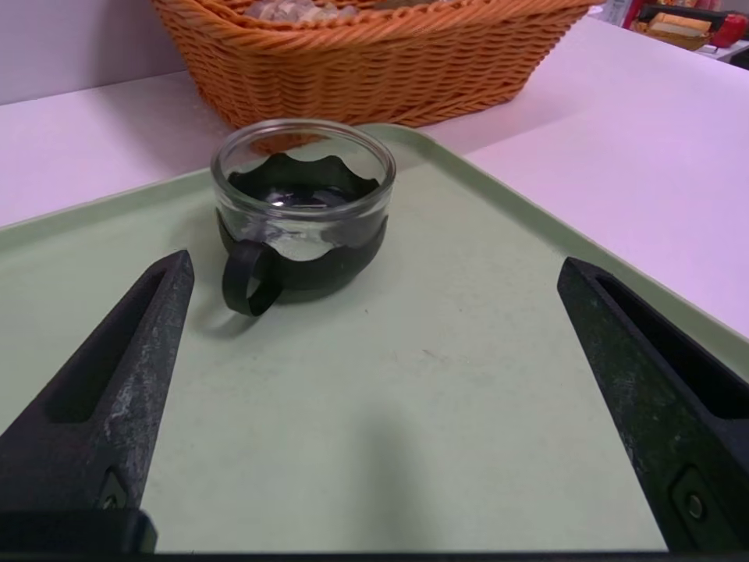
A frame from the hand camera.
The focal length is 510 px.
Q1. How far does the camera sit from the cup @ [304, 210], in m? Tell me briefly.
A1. The distance from the camera to the cup @ [304, 210] is 0.189 m.

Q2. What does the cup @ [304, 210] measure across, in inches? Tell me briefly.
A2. Width-wise, the cup @ [304, 210] comes in at 2.8 in.

